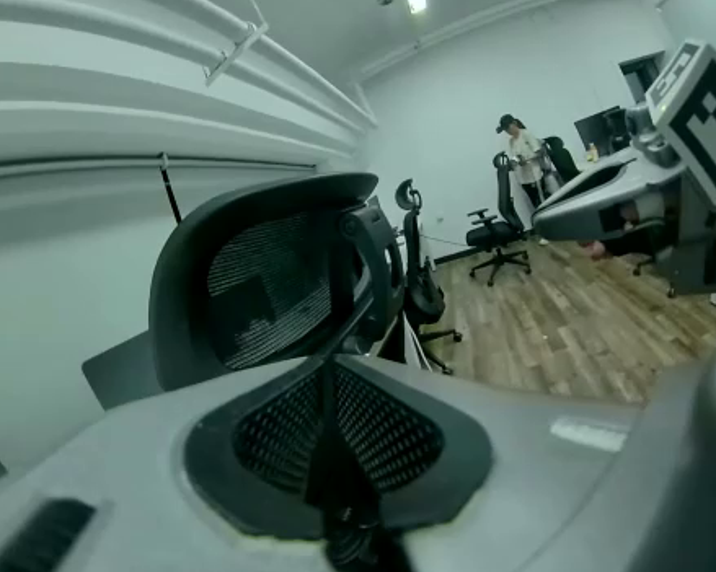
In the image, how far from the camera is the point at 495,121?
7.654 feet

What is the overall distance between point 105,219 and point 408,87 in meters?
3.244

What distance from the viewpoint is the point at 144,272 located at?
823 millimetres

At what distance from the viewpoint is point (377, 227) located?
211mm

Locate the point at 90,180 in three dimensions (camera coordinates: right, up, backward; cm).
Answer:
(-108.8, 39.2, -59.2)

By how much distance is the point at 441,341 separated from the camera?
1.825 m

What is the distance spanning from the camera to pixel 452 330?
1.792 meters

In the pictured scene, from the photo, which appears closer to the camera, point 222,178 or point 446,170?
point 222,178

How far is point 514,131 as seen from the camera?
2.210 meters

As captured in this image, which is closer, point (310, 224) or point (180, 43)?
point (310, 224)

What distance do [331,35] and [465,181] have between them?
224.9 centimetres

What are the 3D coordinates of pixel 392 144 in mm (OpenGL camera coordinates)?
(470, 1725, -2739)

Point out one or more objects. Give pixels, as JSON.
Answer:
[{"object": "office chair", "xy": [266, 300]}]

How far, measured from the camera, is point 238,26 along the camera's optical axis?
1.824ft

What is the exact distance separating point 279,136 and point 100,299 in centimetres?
161.3

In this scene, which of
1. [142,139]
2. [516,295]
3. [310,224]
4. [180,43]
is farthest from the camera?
[516,295]

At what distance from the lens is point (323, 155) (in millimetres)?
2209

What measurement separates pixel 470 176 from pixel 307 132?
1.958 m
